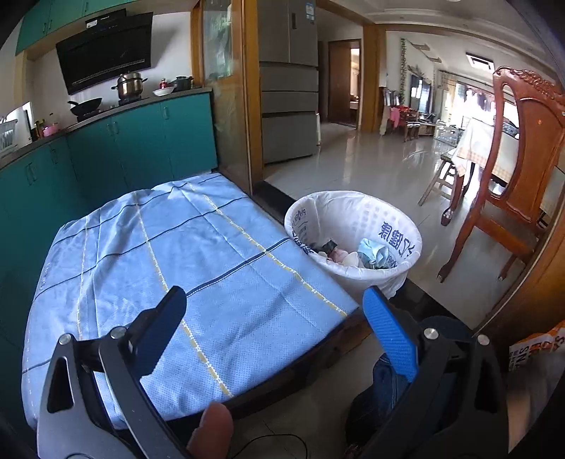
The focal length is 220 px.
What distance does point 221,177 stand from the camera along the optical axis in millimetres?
566

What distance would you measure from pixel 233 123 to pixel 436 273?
1565 millimetres

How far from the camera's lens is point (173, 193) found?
19.41 inches

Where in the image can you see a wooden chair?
[509,198]

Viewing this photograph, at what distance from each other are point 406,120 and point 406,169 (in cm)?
210.1

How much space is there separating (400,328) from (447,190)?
1.84 m

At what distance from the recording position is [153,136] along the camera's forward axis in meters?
1.43

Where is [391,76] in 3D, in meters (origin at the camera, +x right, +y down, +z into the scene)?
(2.431, -3.138, 3.205)

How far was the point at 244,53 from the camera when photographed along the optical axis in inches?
37.43

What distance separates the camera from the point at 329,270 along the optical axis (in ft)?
1.03

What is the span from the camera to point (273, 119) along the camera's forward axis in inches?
69.78

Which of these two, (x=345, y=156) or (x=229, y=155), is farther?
(x=345, y=156)

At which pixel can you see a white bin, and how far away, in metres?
[353, 233], 0.549 metres

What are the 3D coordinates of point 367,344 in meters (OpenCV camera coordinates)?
(0.320, 0.399, 0.615)

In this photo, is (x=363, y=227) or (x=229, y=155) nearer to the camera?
(x=363, y=227)

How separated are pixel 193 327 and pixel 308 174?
179.2 cm

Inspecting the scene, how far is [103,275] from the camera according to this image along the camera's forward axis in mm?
276

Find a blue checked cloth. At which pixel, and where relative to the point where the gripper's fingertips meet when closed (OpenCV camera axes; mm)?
(170,268), offset (-157, 28, 167)

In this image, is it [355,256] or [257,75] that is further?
[257,75]

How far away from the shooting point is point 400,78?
11.035 ft
